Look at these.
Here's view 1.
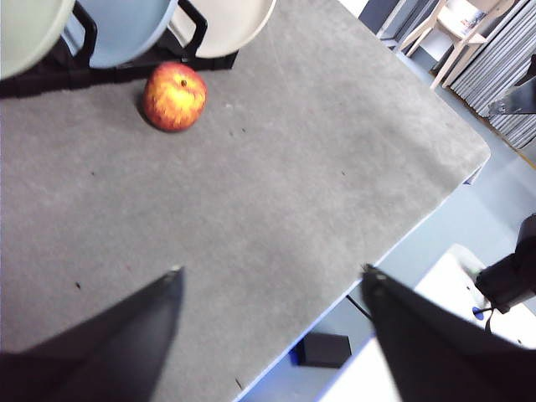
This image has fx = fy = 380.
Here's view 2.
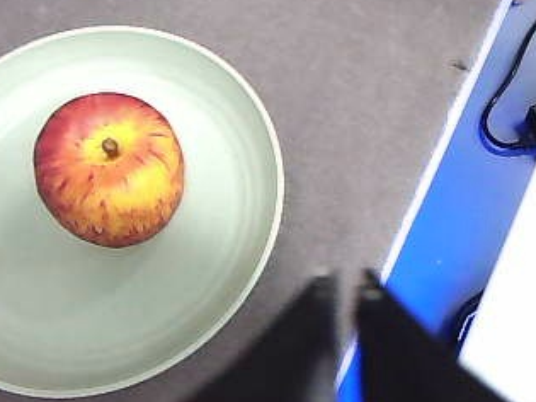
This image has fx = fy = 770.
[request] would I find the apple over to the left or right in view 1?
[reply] left
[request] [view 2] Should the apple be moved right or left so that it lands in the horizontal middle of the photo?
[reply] right
